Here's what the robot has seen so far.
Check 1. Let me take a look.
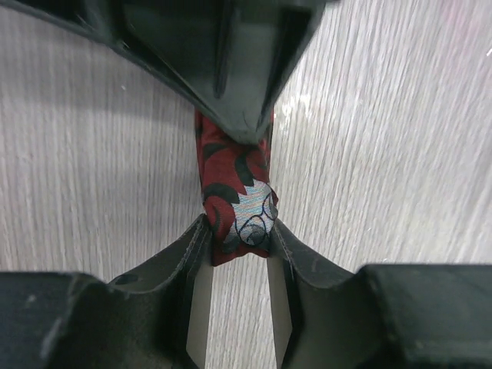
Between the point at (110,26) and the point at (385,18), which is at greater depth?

The point at (385,18).

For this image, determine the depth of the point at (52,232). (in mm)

171 millimeters.

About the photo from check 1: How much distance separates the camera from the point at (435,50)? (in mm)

163 millimeters.

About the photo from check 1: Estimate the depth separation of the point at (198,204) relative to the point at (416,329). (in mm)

144 millimeters.

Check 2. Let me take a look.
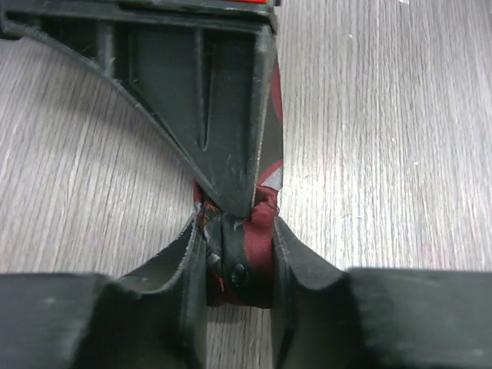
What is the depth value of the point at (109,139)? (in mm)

164 millimeters.

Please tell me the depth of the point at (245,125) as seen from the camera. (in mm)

118 millimeters.

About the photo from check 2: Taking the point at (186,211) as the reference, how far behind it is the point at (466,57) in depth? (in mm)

45 millimeters.

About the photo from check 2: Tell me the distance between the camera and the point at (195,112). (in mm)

119 millimeters.

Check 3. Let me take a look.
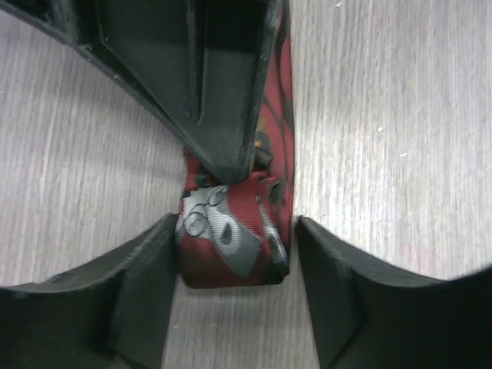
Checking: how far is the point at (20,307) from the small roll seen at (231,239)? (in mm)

78 millimeters.

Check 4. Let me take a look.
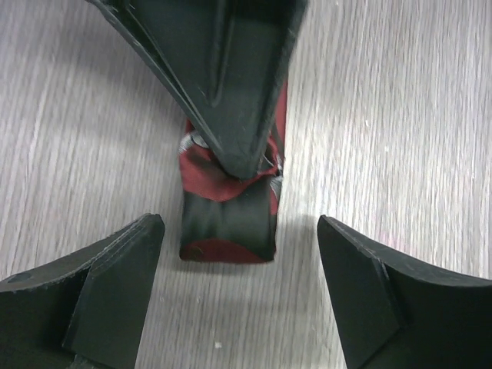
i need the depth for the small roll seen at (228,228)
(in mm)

135 millimeters.

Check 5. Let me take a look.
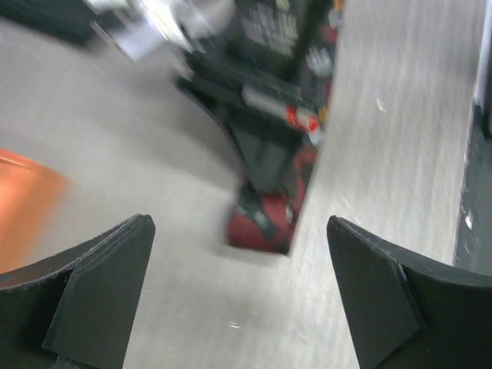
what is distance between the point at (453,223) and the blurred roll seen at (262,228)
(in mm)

184 millimeters.

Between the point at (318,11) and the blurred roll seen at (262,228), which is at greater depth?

The blurred roll seen at (262,228).

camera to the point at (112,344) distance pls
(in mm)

104 millimeters.

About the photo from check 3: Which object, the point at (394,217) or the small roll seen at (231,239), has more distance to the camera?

The point at (394,217).

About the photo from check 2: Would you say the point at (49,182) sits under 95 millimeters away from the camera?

No.

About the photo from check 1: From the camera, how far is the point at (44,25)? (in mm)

142 millimeters.

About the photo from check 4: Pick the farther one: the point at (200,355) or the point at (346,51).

The point at (346,51).

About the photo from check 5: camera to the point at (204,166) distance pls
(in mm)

263 millimeters.

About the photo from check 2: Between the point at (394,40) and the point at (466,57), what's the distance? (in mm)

50 millimeters.

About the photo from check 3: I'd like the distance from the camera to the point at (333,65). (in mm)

166 millimeters.

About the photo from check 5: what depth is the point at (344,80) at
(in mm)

299 millimeters.

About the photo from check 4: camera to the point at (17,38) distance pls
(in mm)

157 millimeters.

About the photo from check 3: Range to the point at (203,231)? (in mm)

121 millimeters.

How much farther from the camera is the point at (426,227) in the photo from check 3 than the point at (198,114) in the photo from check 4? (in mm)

41 millimeters.

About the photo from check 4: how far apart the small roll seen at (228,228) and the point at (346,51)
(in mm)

126 millimeters.

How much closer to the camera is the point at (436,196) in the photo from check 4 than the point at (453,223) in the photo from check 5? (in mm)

102 millimeters.

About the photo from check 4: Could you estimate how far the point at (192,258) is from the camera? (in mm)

140 millimeters.

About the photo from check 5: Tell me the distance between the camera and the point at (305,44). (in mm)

173 millimeters.

